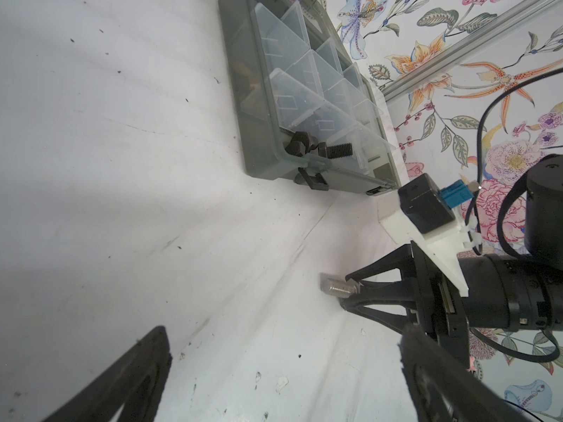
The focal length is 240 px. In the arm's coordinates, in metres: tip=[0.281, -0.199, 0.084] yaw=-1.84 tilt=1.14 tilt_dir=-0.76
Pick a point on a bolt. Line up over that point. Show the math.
Bolt: at (336, 289)
Spot straight below the gripper: (192, 339)
Gap right in the image ≈ 0.145 m
Gap up in the image ≈ 0.040 m
Image right, in the arm's axes = (cos(yaw), sin(yaw)) = (cos(-1.84), sin(-1.84)) = (-0.266, -0.964)
Image up, in the arm's axes = (-sin(yaw), cos(yaw)) = (0.964, -0.266)
Move = gap right × image right + gap up × image up = 0.145 × (-0.266, -0.964) + 0.040 × (0.964, -0.266) = (0.000, -0.150) m
Target = tip + move = (0.281, -0.199) + (0.000, -0.150) = (0.281, -0.349) m
Distance to move = √(0.000² + (-0.150)²) = 0.150 m
Lined up before the move (within 0.02 m)? 0.150 ≥ 0.02, so no
